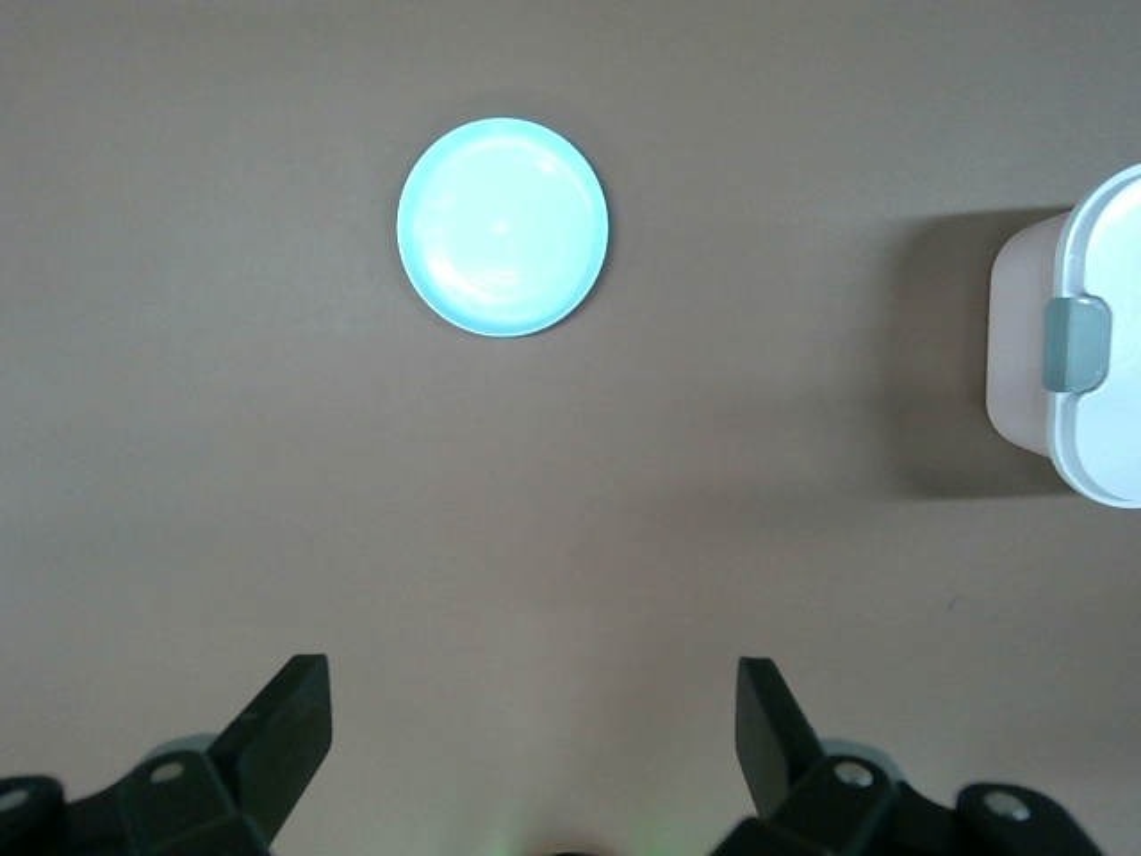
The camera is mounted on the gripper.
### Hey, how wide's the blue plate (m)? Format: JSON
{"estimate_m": 0.183}

